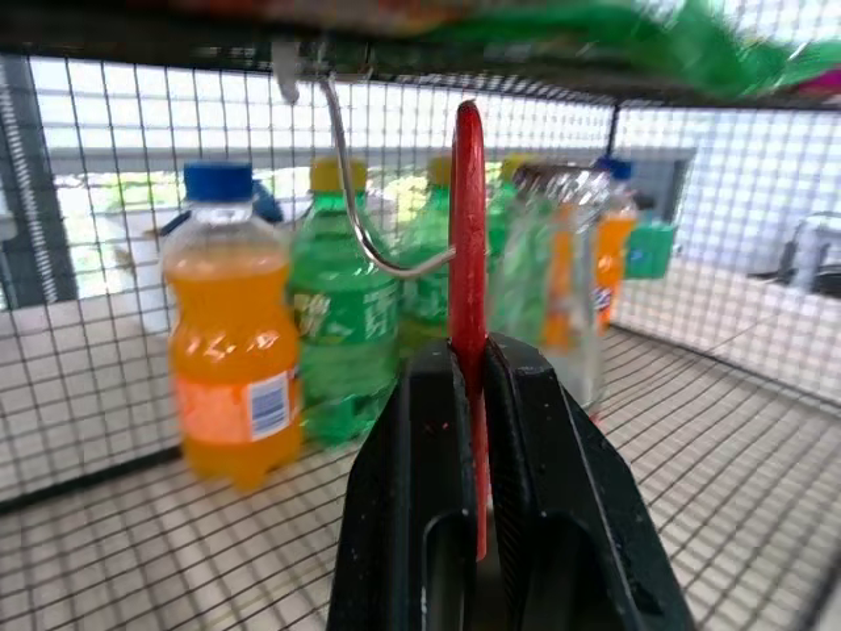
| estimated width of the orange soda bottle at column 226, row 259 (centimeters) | 5.7 |
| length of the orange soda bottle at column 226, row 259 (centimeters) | 16.3 |
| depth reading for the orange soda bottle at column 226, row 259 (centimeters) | 23.1 |
